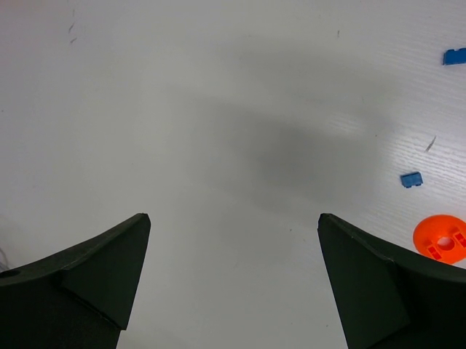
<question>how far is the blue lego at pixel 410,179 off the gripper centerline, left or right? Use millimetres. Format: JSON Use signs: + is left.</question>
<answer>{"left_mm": -163}</answer>
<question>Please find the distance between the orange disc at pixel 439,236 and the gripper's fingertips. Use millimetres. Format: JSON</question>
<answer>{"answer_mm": 221}</answer>
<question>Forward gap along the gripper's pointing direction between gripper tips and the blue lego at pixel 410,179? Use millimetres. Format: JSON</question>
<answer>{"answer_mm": 88}</answer>
